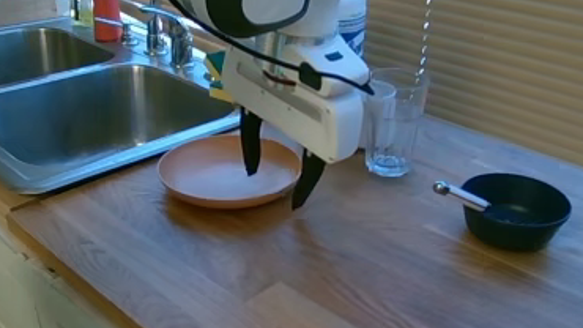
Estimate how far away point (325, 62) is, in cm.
62.0
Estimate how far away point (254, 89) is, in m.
0.715
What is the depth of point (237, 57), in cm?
71.9
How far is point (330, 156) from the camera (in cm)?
65.8
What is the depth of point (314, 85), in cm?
61.8
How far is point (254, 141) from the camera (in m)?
0.767
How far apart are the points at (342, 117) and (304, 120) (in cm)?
5.5
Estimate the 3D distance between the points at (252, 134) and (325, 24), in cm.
18.7
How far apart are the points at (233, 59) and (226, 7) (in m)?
0.195
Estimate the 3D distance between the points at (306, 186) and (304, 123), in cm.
8.6
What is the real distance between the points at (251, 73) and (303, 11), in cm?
15.4
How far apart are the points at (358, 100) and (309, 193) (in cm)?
14.6
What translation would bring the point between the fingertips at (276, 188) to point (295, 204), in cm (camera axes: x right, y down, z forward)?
2.3, 2.1, -3.6
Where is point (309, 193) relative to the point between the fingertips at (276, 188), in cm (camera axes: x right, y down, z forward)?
4.0, 0.8, -3.7
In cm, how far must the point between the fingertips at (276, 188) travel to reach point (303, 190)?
6.3
